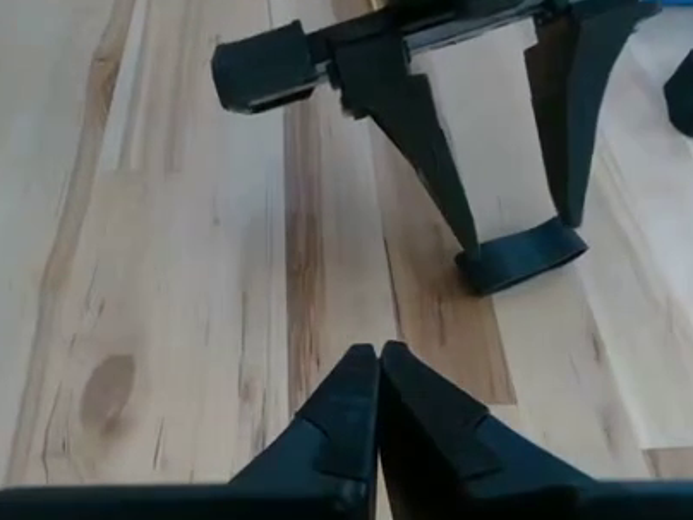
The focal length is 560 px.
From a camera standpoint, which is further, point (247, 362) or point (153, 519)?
point (247, 362)

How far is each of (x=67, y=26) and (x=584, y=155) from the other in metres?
0.28

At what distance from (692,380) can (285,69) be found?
201mm

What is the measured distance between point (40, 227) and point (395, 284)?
6.08 inches

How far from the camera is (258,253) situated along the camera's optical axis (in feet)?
0.79

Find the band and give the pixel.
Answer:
(522, 263)

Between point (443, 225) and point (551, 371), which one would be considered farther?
point (443, 225)

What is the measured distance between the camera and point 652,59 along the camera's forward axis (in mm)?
357

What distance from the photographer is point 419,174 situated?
0.683ft

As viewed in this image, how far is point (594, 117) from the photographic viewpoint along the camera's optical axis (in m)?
0.20

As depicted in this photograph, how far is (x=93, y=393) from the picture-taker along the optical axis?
0.20 m

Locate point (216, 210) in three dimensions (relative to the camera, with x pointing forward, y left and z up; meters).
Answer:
(0.251, 0.059, 0.022)

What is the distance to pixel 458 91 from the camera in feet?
1.04

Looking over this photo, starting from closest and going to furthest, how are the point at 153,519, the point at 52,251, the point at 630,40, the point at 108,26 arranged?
1. the point at 153,519
2. the point at 52,251
3. the point at 108,26
4. the point at 630,40

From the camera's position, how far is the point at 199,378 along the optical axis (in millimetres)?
206

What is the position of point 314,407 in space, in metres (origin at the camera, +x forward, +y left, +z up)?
(0.074, 0.004, -0.020)

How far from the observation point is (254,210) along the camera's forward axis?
254mm

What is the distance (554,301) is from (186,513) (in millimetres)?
233
